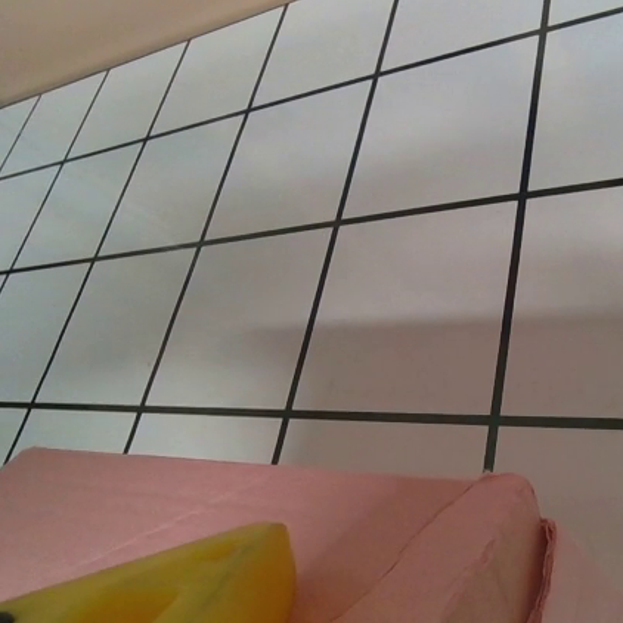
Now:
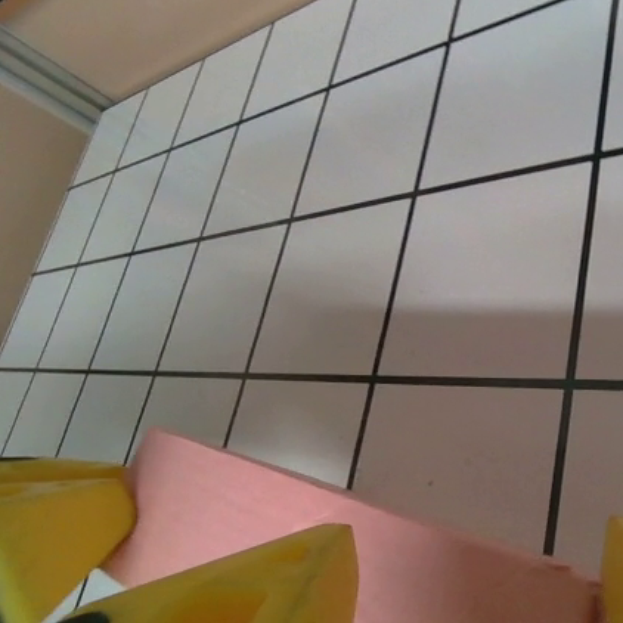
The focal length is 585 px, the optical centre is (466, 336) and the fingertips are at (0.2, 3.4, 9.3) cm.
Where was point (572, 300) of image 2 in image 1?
[497, 335]
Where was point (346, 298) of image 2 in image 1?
[259, 324]
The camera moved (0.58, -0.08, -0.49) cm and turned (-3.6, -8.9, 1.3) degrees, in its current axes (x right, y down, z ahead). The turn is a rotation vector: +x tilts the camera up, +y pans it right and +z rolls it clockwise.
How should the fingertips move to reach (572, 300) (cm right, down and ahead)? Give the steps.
Match in image 1: (497, 335)
Lens distortion: small
With the camera's turn undone = (497, 335) rotated by (3.6, 8.9, -1.3) degrees = (589, 296)
Shift in x = 589 - 572 = 17 px
Pixels from centre = 589 - 466 = 123 px
Depth = (focal length * move right - pixels from centre * move ahead) / shift = (585 * 0.58 - 123 * (-0.49)) / 17 = (339.3 - (-60.27)) / 17 = 399.57 / 17 = 23.5 cm
Right of the camera = (x - centre x) * depth / focal length = (572 - 466) * 23.5 / 585 = 4.3 cm
Down from the camera = (y - centre y) * depth / focal length = (300 - 336) * 23.5 / 585 = -1.4 cm
Offset = (right, down, depth) - fingertips = (4.3, -1.4, 23.5) - (0.2, 3.4, 9.3) = (4.1, -4.8, 14.2) cm
Would the fingertips close on that exact spot? no
